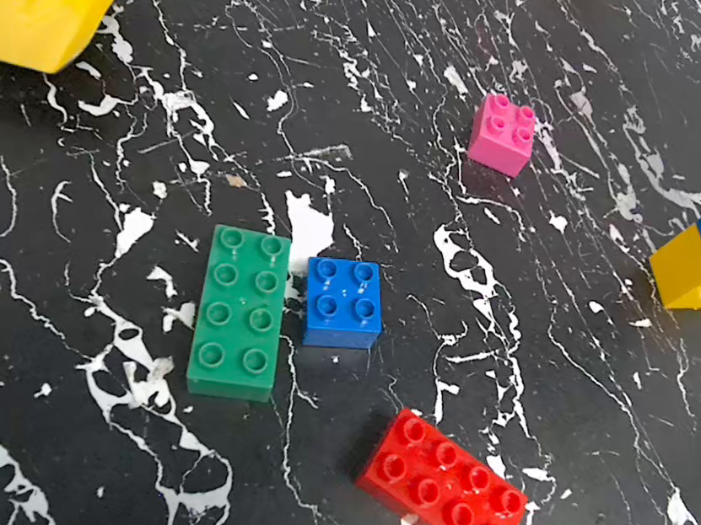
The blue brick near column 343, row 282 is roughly 31 millimeters across.
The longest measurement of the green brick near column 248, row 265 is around 65 millimeters.
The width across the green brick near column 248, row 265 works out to 30 millimeters.
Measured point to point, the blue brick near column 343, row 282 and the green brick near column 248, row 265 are 40 millimeters apart.
